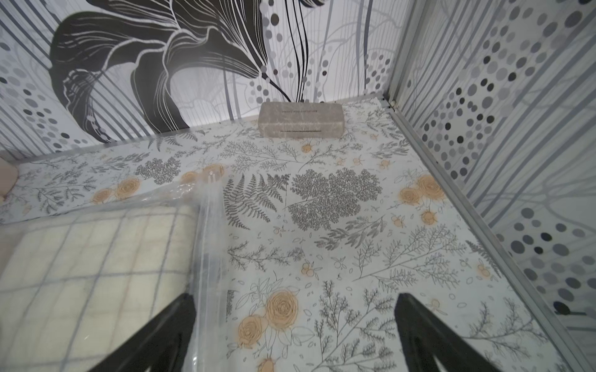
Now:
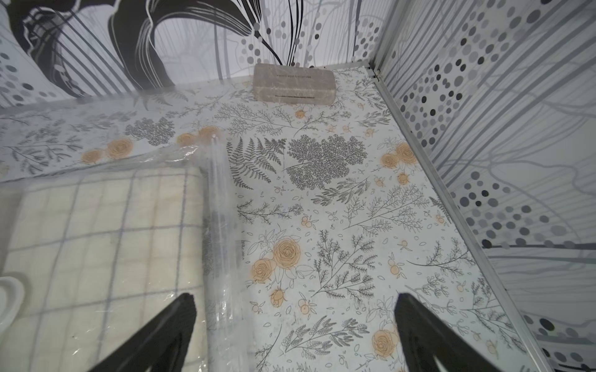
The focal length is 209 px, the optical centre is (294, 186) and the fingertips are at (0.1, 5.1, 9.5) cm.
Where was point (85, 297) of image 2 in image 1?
[41, 355]
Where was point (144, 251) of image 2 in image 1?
[116, 301]
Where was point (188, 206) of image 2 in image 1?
[172, 249]
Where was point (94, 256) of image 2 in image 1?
[63, 305]
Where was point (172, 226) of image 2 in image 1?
[150, 272]
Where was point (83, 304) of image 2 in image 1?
[37, 364]
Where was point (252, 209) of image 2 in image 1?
[246, 252]
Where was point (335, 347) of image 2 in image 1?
out of view
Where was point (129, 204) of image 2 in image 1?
[112, 246]
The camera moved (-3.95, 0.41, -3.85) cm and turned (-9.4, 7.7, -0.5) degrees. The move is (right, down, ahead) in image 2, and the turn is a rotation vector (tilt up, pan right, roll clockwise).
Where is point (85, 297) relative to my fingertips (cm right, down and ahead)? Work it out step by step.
Match in image 1: (41, 355)
Lens distortion: small
Without the rotation = (41, 355) rotated by (9.4, -7.7, 0.5) degrees = (-4, 327)
Parallax in x = -4 - 85 = -89 px
Pixels from centre = -4 - 294 = -298 px
Depth = (focal length · move right - pixels from centre · move ahead) / parallax = (209 · (-3.95) - (-298) · (-3.85)) / (-89) = (-825.55 - 1147.3) / (-89) = -1972.85 / (-89) = 22.2 cm
Right of the camera ≈ -22.3 cm
Down from the camera ≈ 11.0 cm
From the fingertips = (right, down, depth) - fingertips = (-22.3, 11.0, 22.2) - (0.1, 5.1, 9.5) = (-22.4, 5.9, 12.7) cm
If I closed now, would that point be between the fingertips? no
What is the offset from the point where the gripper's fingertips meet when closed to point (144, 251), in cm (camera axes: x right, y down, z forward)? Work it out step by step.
Match in image 1: (116, 301)
Lens distortion: small
Without the rotation = (116, 301) rotated by (9.4, -7.7, 0.5) degrees = (77, 270)
Parallax in x = 77 - 144 = -67 px
Pixels from centre = 77 - 294 = -217 px
Depth = (focal length · move right - pixels from centre · move ahead) / parallax = (209 · (-3.95) - (-217) · (-3.85)) / (-67) = (-825.55 - 835.45) / (-67) = -1661 / (-67) = 24.8 cm
Right of the camera ≈ -17.8 cm
Down from the camera ≈ 7.3 cm
From the fingertips = (right, down, depth) - fingertips = (-17.8, 7.3, 24.8) - (0.1, 5.1, 9.5) = (-17.9, 2.2, 15.3) cm
If I closed now, would that point be between the fingertips? no
